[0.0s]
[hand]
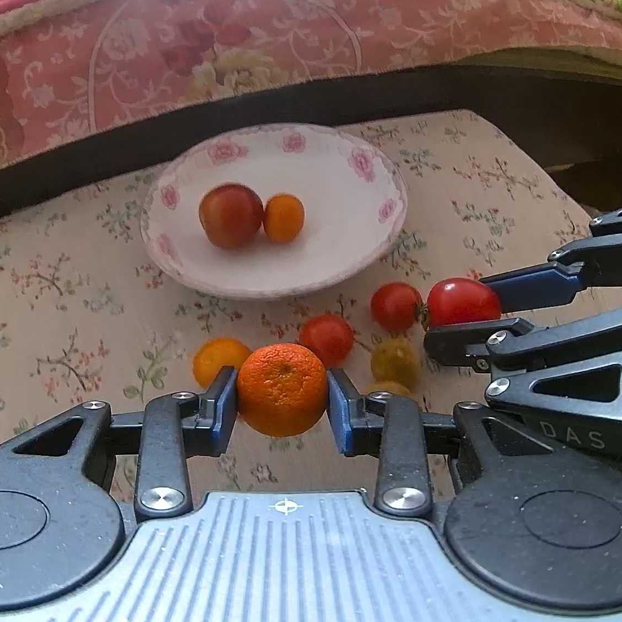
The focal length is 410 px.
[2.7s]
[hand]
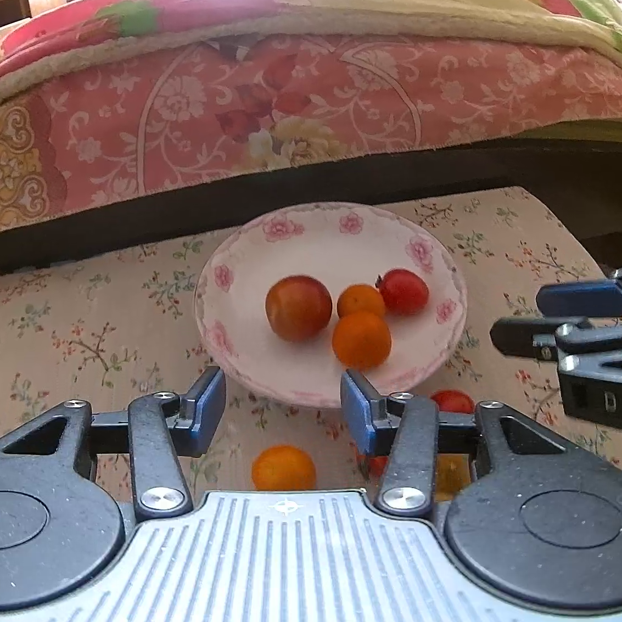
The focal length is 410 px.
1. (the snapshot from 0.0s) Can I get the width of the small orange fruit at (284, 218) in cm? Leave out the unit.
2.6
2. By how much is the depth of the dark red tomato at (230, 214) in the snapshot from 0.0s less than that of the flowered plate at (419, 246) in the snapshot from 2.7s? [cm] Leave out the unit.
4.5
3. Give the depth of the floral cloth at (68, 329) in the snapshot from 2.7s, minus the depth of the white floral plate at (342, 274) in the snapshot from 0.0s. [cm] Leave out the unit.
7.4
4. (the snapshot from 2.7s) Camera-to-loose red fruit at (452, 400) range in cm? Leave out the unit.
21.1
